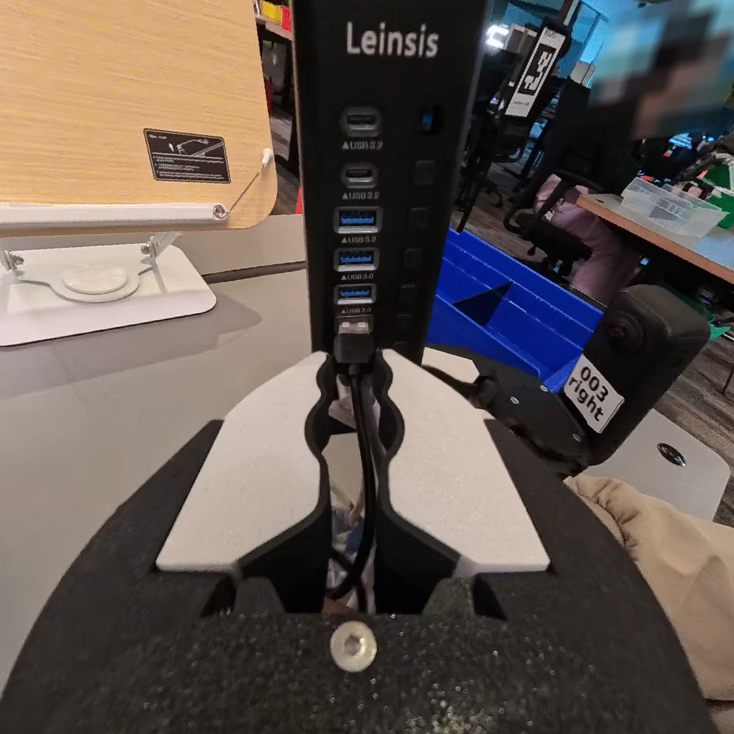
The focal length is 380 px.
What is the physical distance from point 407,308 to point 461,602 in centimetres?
11.3

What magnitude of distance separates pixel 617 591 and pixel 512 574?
1.6cm

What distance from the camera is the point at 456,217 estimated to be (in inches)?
124.85

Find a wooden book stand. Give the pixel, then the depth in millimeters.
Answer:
(81, 82), 296 millimeters

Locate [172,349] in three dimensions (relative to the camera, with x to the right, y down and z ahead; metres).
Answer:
(-0.204, -0.017, 0.392)

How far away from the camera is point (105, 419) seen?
31.4 cm

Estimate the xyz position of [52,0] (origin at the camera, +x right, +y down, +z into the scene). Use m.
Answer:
(-0.226, -0.262, 0.279)

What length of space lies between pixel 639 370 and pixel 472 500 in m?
0.166

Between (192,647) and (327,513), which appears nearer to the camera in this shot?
(192,647)

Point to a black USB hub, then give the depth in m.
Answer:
(392, 154), 0.117 m

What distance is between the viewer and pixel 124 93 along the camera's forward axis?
314mm

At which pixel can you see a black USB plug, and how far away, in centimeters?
[354, 346], 13.9 centimeters

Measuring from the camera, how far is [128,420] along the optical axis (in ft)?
1.045

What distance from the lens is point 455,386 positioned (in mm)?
220

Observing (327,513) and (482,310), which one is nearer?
(327,513)

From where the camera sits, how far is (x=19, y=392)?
0.311 meters

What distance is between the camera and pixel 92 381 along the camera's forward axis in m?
0.338

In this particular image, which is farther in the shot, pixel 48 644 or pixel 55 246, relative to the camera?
pixel 55 246

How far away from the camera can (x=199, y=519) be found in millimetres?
68

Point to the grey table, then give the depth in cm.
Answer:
(56, 446), 28.6 cm

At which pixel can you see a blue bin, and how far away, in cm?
(518, 305), 56.1 cm

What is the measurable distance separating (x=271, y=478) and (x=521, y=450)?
0.182ft
